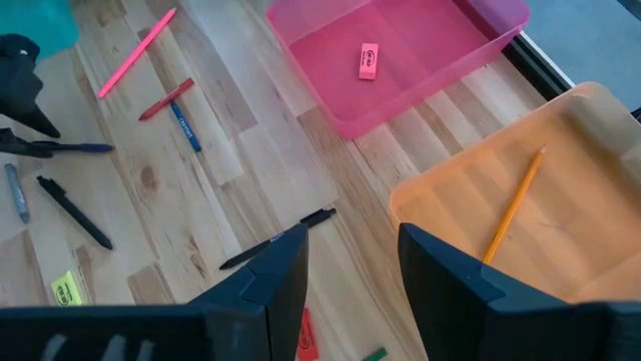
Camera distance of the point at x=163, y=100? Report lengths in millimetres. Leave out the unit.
429
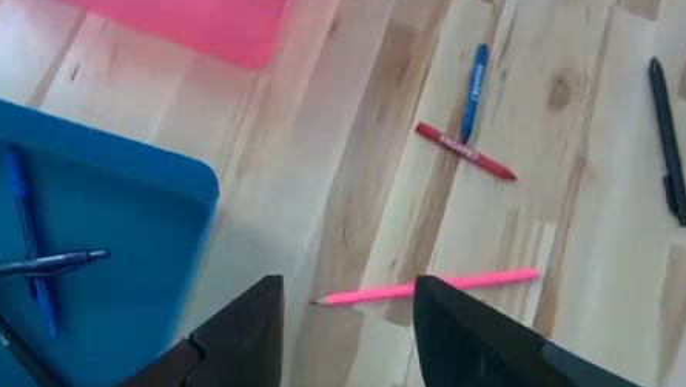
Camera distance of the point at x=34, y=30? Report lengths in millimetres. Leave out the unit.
369
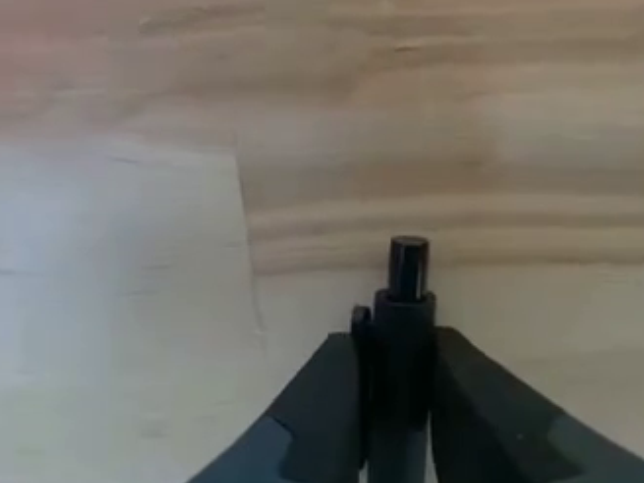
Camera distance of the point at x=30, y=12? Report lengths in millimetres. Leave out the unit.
91
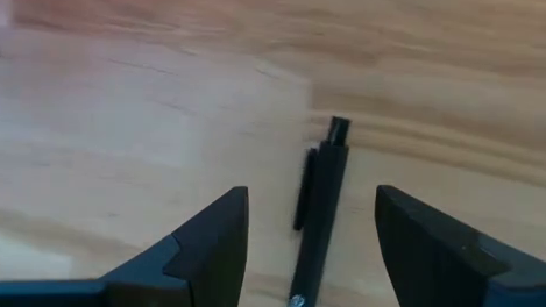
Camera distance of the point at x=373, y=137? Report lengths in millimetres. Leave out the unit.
129
